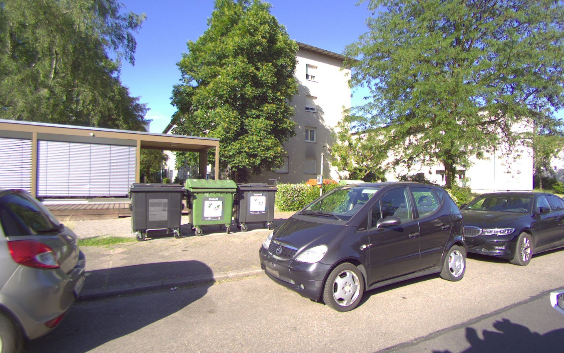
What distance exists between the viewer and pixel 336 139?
28.2m

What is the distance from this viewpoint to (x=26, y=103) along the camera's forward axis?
43.4ft

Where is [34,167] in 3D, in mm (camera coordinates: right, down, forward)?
(-8505, -377, 9838)

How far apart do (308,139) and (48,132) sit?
20170 millimetres

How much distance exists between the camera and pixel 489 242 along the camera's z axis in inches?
226

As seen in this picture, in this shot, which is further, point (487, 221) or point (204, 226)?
point (204, 226)

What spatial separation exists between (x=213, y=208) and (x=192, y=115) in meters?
12.2

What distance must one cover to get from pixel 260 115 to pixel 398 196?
14780 mm

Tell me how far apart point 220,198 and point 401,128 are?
1271 cm

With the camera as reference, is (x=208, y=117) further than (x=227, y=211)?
Yes

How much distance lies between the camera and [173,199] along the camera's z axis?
7.02m

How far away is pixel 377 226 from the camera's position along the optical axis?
3915 millimetres

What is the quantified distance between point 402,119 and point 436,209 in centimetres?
1264

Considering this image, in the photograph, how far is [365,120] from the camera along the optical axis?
1585cm

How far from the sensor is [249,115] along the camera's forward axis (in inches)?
713

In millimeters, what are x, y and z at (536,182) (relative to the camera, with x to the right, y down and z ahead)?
(47761, 703, 54754)

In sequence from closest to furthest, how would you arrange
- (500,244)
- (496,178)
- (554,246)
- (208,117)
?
(500,244) → (554,246) → (208,117) → (496,178)

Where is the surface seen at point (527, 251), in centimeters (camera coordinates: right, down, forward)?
(500, 144, 594)

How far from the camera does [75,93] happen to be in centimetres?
1840

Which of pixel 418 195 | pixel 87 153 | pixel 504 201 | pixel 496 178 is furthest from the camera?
pixel 496 178

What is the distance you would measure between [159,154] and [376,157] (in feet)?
70.4

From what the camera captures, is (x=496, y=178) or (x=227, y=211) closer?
(x=227, y=211)

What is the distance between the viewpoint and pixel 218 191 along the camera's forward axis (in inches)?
303
